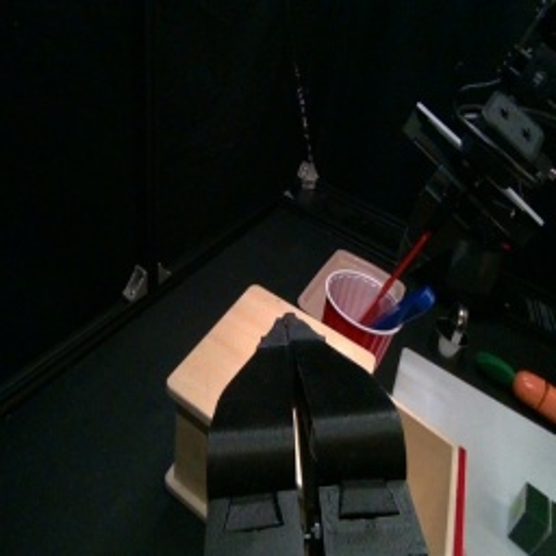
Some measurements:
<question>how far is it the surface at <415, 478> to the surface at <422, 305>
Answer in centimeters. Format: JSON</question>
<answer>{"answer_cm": 14.2}</answer>
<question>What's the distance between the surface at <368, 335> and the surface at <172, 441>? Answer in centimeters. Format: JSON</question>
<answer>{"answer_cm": 26.4}</answer>
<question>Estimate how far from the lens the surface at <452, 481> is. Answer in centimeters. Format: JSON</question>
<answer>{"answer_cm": 30.8}</answer>
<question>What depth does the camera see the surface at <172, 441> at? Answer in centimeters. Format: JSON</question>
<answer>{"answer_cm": 41.8}</answer>
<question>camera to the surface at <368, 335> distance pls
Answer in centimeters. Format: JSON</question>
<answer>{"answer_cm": 41.7}</answer>
